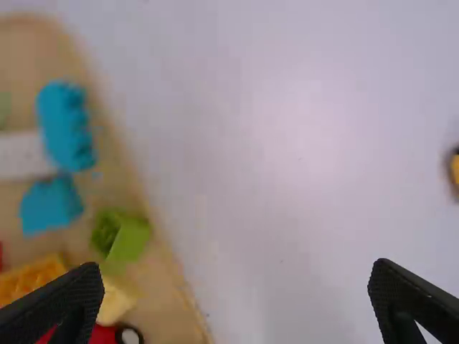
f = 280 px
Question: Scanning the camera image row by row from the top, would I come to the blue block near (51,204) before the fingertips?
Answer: yes

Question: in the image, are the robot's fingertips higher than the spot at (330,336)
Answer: yes

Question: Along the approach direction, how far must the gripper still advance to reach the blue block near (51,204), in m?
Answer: 0.104 metres

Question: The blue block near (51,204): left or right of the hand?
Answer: left

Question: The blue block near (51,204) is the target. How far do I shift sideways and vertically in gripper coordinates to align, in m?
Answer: left by 0.136 metres; down by 0.037 metres

